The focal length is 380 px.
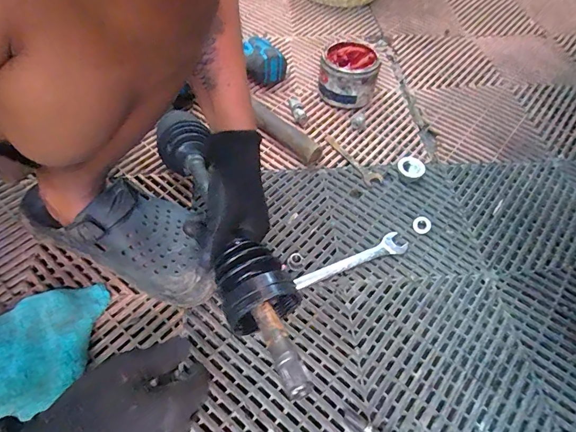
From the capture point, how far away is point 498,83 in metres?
0.744

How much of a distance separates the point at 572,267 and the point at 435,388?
26.6 centimetres

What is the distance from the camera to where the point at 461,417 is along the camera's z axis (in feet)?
1.367

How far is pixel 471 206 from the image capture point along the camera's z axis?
0.586m

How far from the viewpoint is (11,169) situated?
1.085ft

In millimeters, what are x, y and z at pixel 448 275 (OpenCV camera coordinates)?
(215, 80, 514)

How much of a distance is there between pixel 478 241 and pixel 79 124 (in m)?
0.519

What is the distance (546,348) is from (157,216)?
49.9 cm

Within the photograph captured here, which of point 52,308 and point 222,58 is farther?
point 52,308

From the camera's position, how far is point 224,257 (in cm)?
38.4

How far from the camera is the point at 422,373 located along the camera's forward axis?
0.440 m

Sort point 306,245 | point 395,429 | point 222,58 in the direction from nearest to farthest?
point 222,58, point 395,429, point 306,245

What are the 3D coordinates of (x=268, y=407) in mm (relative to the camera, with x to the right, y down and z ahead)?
(-20, 205, 412)

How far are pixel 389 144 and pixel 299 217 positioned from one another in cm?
22.4

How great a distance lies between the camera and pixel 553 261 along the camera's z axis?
525 mm

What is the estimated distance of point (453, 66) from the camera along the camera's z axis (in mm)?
808

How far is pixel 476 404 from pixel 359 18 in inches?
32.62

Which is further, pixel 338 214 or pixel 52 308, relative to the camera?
pixel 338 214

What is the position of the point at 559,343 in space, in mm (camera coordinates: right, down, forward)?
(328, 153, 464)

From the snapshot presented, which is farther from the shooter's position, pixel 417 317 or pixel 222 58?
pixel 417 317

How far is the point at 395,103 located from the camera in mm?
719

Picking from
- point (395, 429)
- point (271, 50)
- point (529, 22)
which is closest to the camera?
point (395, 429)

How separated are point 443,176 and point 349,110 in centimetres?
20.1
